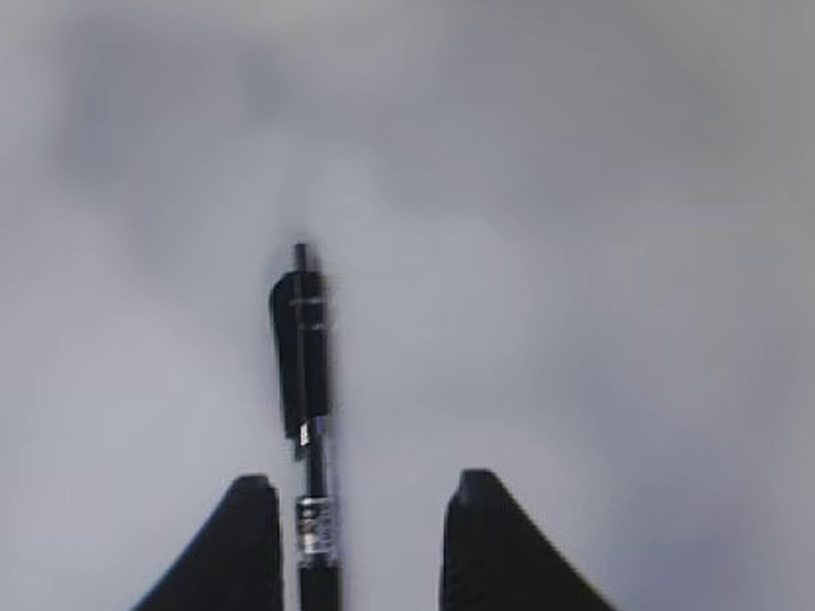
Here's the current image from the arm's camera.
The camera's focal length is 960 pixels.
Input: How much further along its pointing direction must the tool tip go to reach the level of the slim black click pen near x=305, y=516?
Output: Approximately 5 inches
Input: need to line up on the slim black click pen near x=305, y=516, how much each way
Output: Left 0 inches, down 4 inches
